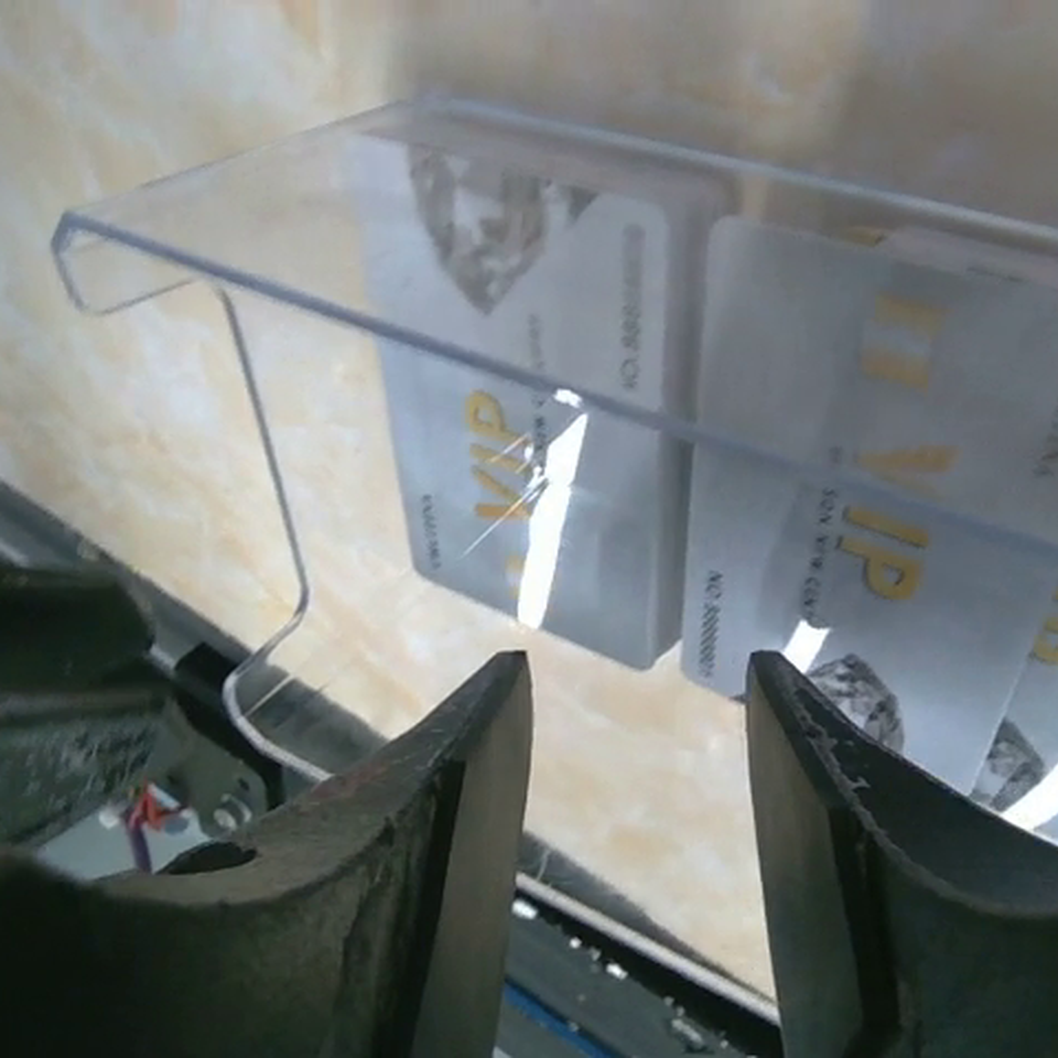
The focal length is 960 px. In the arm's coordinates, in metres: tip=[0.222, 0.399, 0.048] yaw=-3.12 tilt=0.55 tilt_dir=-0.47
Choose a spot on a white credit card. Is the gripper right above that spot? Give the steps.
White credit card: at (523, 263)
Spot straight below the gripper: (687, 607)
Gap right in the picture: about -0.025 m
Gap up in the picture: about 0.057 m
Picture right, in the arm's axes = (cos(yaw), sin(yaw)) = (cos(-3.12), sin(-3.12)) = (-1.000, -0.022)
Picture up, in the arm's axes = (-sin(yaw), cos(yaw)) = (0.022, -1.000)
Move = gap right * picture right + gap up * picture up = -0.025 * (-1.000, -0.022) + 0.057 * (0.022, -1.000) = (0.026, -0.056) m
Target = tip + move = (0.222, 0.399) + (0.026, -0.056) = (0.248, 0.343) m
Length of the move = sqrt(0.026^2 + (-0.056)^2) = 0.062 m
Lined up (within 0.02 m)? 0.062 >= 0.02, so no
